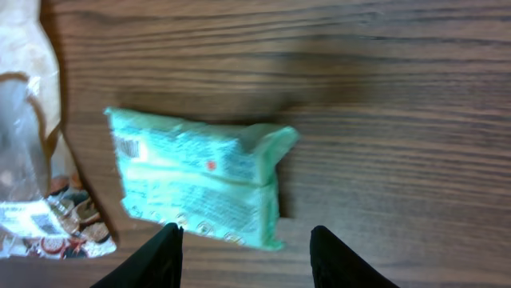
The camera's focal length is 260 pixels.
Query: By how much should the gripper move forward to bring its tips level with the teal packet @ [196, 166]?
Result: 59 mm
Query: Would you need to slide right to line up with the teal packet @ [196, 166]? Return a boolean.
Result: False
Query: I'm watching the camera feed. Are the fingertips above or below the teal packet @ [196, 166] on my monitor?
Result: Below
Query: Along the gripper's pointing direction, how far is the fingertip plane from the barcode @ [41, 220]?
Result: 78 mm
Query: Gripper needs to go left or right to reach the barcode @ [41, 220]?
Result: Left
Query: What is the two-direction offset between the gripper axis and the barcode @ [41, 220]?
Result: Left 159 mm, down 62 mm
